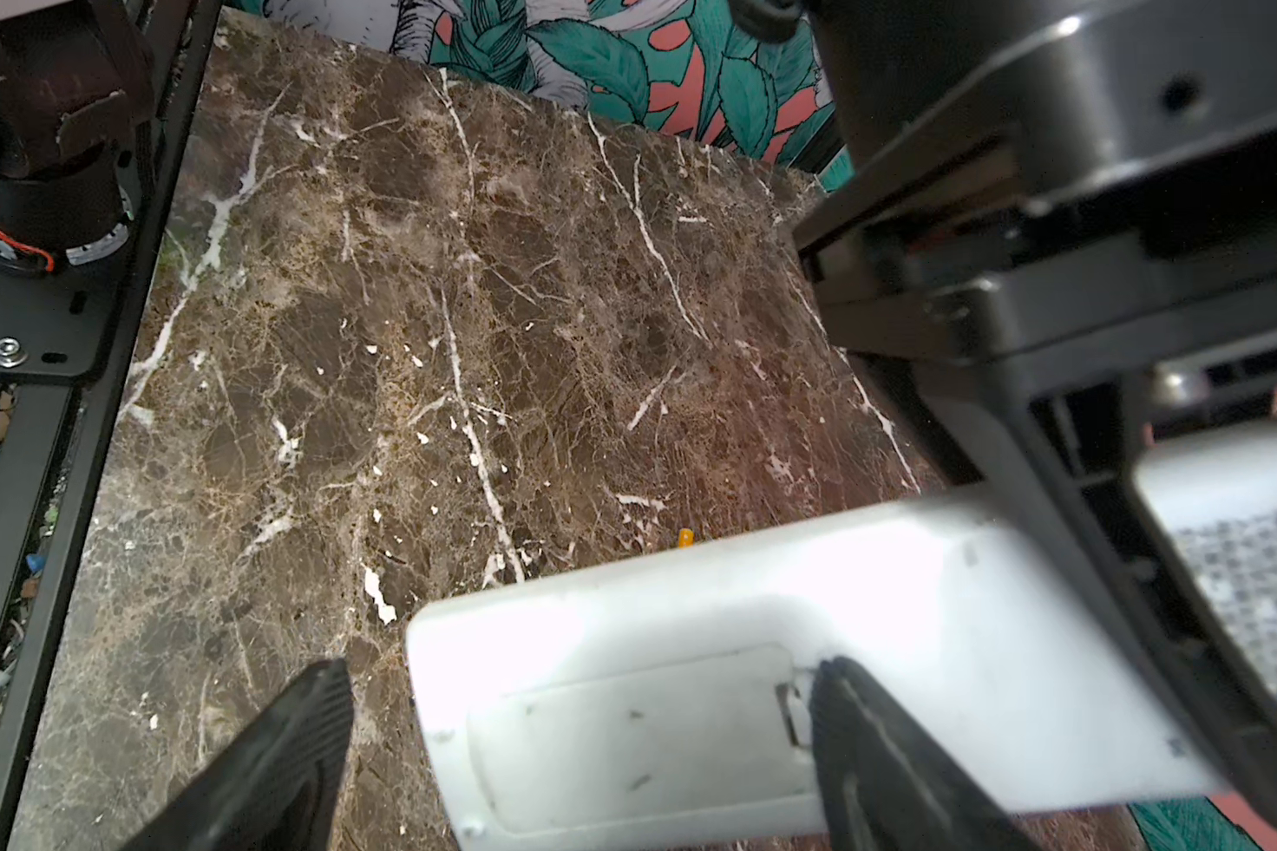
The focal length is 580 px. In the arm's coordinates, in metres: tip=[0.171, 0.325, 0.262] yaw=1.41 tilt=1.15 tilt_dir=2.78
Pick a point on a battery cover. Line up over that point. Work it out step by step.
Battery cover: pixel (637, 749)
Spot straight below the gripper: (541, 703)
Offset right in the image ≈ 0.016 m
Offset up in the image ≈ -0.006 m
Image right, in the arm's axes = (cos(yaw), sin(yaw)) = (cos(1.41), sin(1.41)) = (0.160, 0.987)
Image up, in the arm's axes = (-sin(yaw), cos(yaw)) = (-0.987, 0.160)
Move = offset right × image right + offset up × image up = 0.016 × (0.160, 0.987) + (-0.006) × (-0.987, 0.160) = (0.008, 0.015) m
New position = tip + move = (0.171, 0.325) + (0.008, 0.015) = (0.179, 0.340) m
Length of the move = √(0.008² + 0.015²) = 0.017 m
Lined up before moving (within 0.02 m)? 0.017 < 0.02, so yes
